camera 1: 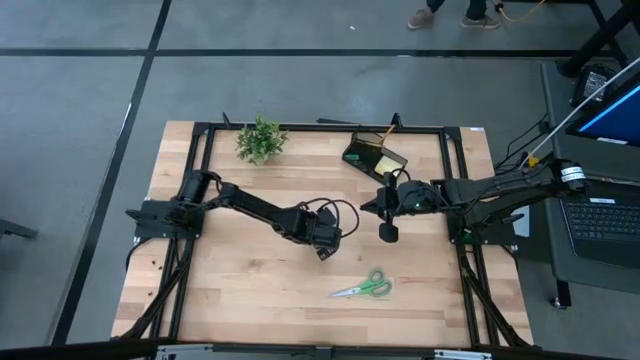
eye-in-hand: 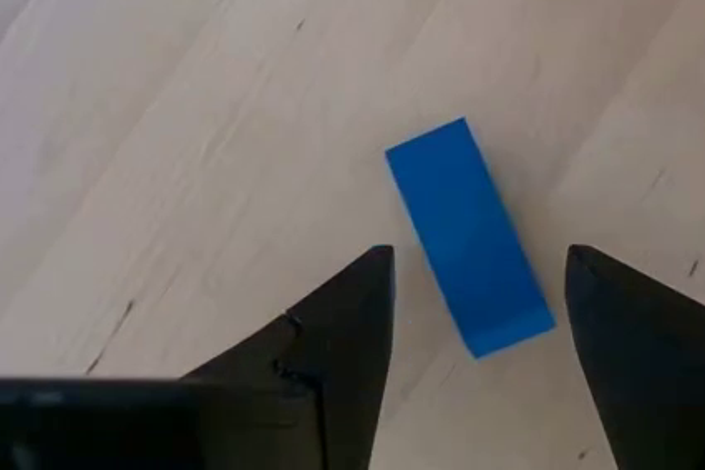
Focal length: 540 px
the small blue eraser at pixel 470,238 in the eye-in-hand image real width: 1.9 cm
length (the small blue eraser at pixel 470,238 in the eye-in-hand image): 4.8 cm
